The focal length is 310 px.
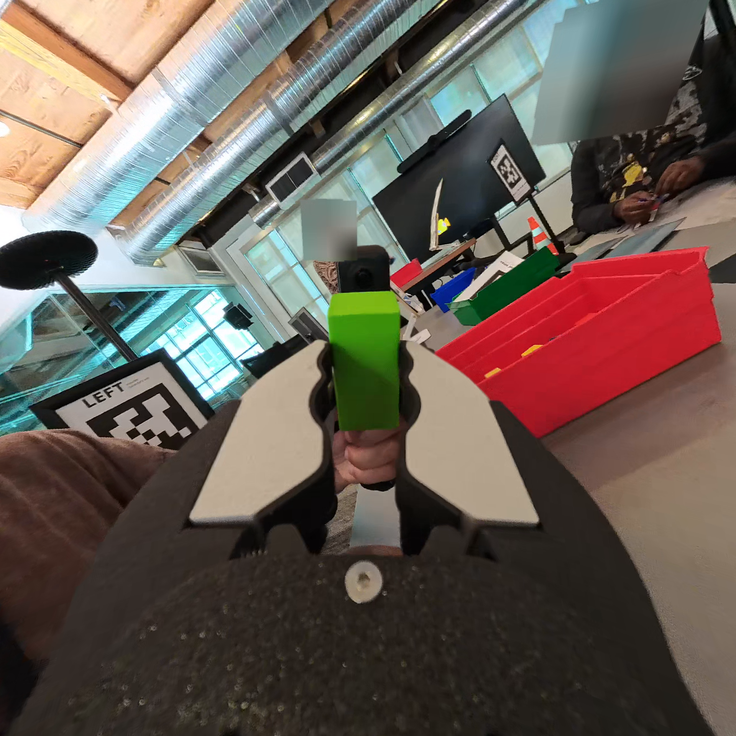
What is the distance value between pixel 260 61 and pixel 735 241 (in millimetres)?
3061

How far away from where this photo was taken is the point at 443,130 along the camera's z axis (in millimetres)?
3225

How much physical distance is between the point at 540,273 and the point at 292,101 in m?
3.06

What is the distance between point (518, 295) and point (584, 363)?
682 millimetres

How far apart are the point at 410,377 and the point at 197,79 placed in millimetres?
3131

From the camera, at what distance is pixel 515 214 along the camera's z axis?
15.181ft

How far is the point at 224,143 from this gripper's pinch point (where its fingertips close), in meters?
3.68

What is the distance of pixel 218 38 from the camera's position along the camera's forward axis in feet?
6.75

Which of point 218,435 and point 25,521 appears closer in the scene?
point 218,435

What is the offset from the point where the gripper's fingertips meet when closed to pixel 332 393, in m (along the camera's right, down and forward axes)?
(-0.017, 0.023, 0.011)

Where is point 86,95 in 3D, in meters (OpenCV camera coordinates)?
(-1.994, -1.931, 2.190)

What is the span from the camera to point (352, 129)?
3.94m

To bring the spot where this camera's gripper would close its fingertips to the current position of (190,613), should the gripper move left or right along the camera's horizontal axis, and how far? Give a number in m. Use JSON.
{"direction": "left", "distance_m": 0.025}

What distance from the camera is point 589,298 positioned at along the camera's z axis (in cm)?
48.9

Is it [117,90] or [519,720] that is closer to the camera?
[519,720]

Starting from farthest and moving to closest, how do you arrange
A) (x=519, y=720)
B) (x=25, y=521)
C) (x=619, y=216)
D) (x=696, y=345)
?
1. (x=619, y=216)
2. (x=696, y=345)
3. (x=25, y=521)
4. (x=519, y=720)

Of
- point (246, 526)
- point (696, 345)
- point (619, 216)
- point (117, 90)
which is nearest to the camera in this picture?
point (246, 526)

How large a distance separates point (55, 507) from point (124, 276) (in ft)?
12.11

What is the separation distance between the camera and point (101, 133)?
2310mm

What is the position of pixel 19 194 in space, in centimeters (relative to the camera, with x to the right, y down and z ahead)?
(-296.6, -147.9, 262.7)

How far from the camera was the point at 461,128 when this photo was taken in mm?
3330

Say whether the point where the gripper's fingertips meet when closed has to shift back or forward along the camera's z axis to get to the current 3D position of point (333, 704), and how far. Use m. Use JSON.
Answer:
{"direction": "back", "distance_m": 0.105}

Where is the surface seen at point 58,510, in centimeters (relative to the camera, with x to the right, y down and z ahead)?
(-29.9, 13.8, 29.9)

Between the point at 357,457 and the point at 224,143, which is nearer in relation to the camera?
the point at 357,457

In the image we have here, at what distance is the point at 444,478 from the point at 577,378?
33.3 cm

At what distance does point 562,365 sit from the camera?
0.33m

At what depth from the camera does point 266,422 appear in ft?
0.28
